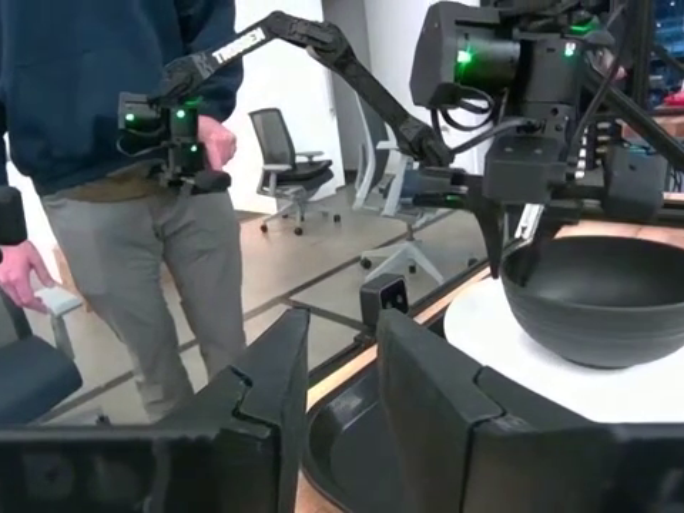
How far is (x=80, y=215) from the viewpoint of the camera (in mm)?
773

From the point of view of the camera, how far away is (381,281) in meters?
0.494

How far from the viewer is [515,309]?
37.8 cm

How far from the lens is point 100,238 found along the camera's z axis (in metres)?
0.797

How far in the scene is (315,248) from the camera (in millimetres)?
3107

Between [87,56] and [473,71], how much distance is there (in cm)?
55.6

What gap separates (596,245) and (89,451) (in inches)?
18.72

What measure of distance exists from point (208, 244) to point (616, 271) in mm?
728

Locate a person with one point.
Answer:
(99, 171)

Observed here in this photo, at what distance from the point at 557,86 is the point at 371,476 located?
0.299 m

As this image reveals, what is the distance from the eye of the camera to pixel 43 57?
0.602 metres

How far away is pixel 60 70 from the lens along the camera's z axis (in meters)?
0.616

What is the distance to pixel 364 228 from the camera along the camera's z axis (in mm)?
3321

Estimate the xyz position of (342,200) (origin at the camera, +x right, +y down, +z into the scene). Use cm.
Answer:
(-0.2, -44.4, 367.4)

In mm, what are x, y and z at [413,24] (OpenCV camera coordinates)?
(543, -1769, 3572)

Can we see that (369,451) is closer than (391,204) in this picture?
Yes

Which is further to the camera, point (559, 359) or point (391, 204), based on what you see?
point (391, 204)

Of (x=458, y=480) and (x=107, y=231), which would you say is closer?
(x=458, y=480)
